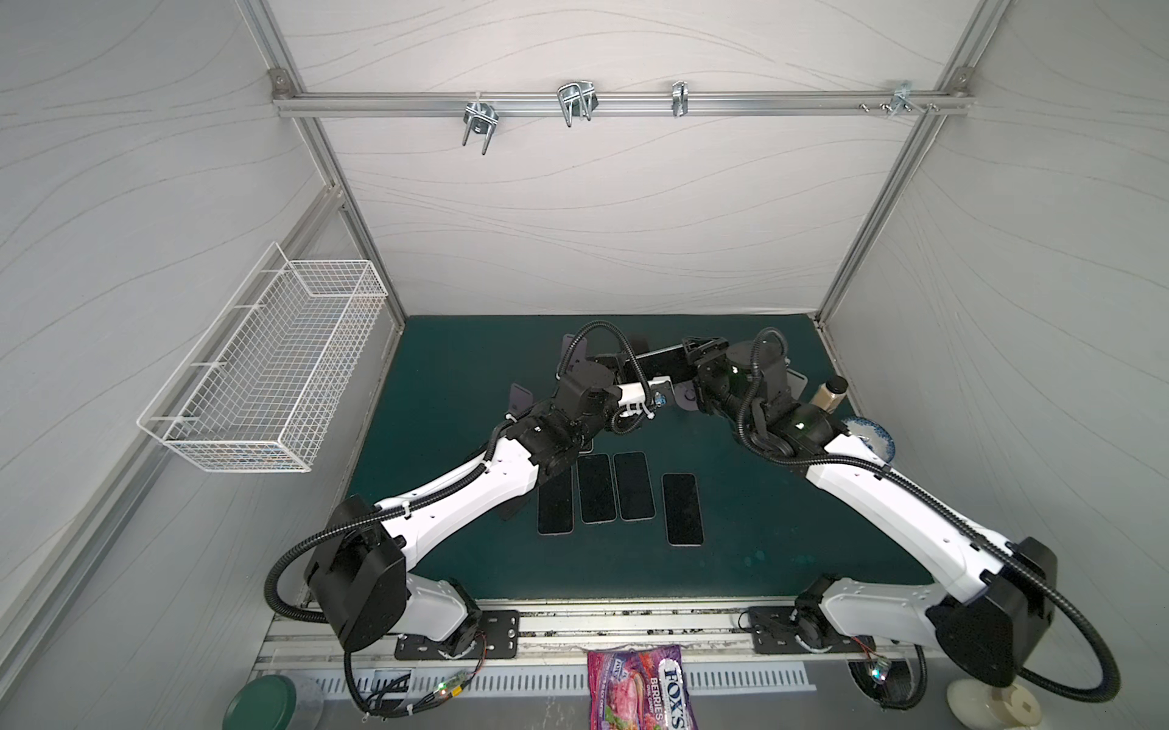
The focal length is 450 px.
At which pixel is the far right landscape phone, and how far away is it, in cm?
(634, 488), 91.7 cm
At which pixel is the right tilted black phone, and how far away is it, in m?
(684, 521), 0.874 m
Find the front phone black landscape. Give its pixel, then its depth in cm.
(596, 482), 93.0 cm
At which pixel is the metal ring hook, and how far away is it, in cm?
(680, 104), 79.8 cm
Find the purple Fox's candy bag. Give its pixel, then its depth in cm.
(642, 687), 68.6 cm
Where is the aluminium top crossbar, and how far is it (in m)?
(852, 103), 0.821 m
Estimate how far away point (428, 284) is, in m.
1.191
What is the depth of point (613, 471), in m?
0.941
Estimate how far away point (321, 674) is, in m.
0.720
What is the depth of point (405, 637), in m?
0.745
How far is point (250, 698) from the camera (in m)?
0.609
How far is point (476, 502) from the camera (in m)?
0.492
